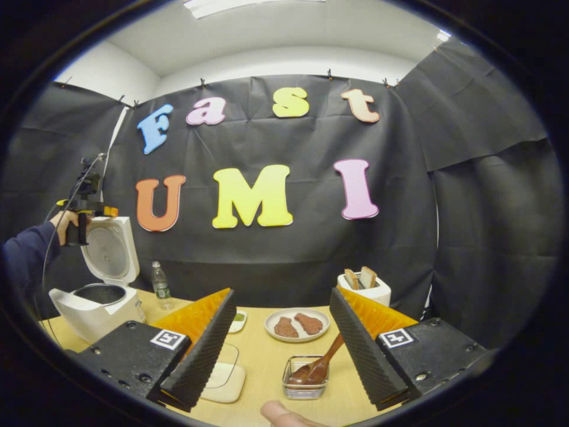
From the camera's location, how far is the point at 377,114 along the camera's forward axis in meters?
0.842

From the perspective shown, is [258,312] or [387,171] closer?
[258,312]

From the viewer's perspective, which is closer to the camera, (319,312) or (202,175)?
(319,312)

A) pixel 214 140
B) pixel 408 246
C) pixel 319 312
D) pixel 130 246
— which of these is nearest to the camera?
pixel 130 246

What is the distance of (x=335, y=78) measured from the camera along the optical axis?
0.894m

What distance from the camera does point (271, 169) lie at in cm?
84.6

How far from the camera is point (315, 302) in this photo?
2.487 feet

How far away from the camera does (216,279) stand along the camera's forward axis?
77.5 cm

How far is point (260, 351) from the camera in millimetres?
373

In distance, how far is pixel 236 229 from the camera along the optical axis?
80.6 cm

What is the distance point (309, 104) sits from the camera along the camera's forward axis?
874 mm

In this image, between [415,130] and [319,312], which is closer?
[319,312]

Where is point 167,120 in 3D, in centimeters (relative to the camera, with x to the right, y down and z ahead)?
(-68.0, -62.3, 82.6)

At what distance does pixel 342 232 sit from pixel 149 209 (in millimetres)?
918

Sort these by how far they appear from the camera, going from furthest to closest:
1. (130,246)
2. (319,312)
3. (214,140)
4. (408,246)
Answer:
1. (214,140)
2. (408,246)
3. (319,312)
4. (130,246)

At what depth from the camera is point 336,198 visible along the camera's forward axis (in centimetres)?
80.0

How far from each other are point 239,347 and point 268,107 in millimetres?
1178

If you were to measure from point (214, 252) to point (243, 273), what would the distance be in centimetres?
16.7

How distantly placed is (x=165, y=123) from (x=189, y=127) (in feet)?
0.598

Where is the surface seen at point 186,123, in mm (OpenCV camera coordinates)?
(-545, -575, 847)

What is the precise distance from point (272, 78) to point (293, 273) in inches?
49.64

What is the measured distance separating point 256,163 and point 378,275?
0.819 meters

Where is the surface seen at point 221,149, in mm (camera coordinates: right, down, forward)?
(-307, -363, 855)
